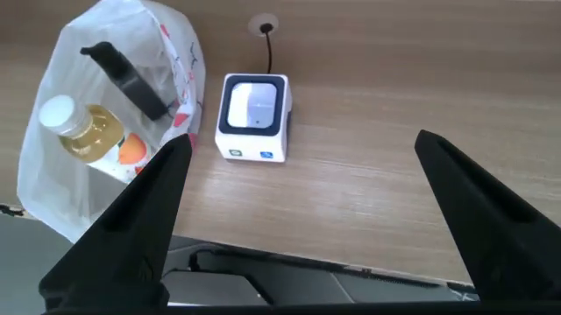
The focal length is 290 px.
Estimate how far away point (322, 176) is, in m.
0.407
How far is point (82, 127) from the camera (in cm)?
28.7
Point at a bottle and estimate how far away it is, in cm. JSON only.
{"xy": [98, 141], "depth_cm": 30.5}
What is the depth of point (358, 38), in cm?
50.3
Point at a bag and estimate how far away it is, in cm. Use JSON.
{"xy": [67, 192], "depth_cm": 38.9}
